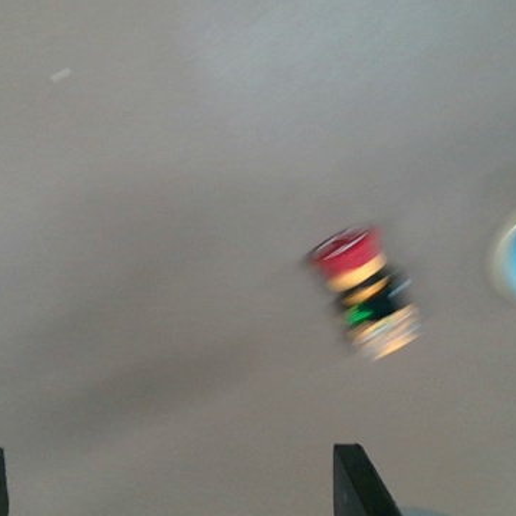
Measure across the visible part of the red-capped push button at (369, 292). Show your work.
Actual size ≈ 8.4 cm
Edge pixels: (338, 232), (399, 350)
Size in pixels = √((399 − 338)² + (350 − 232)²) = 133 px
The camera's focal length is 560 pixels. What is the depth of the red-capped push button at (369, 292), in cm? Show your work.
Depth = focal length × actual size / size in pixels = 560 × 8.4 / 133 = 35.4 cm
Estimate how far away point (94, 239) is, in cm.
36.7
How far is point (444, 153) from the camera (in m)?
0.353
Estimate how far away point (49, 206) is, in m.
0.362
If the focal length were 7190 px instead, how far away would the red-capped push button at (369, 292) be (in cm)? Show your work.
Depth = focal length × actual size / size in pixels = 7190 × 8.4 / 133 = 454.1 cm
